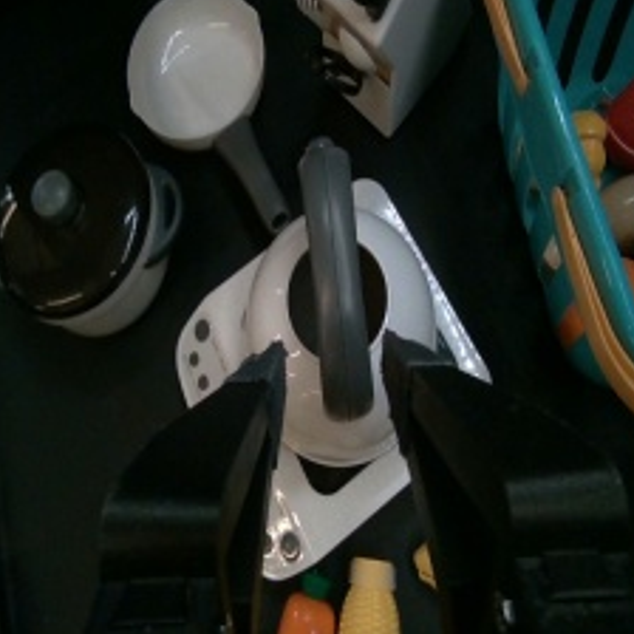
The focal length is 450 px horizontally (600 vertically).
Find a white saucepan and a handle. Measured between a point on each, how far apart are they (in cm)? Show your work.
White saucepan: pixel (202, 60), depth ~ 40.1 cm
Handle: pixel (324, 258), depth ~ 19.7 cm
Offset across the image ~ 18.3 cm
Depth offset = 40.1 - 19.7 = 20.4 cm
Straight-line distance = sqrt(offset across the image**2 + depth offset**2) = sqrt(18.3**2 + 20.4**2) = 27.4 cm
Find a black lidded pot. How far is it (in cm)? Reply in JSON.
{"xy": [69, 230], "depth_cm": 29.9}
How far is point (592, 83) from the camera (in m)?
0.364
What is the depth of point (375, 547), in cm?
29.8
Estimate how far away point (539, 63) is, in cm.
23.0
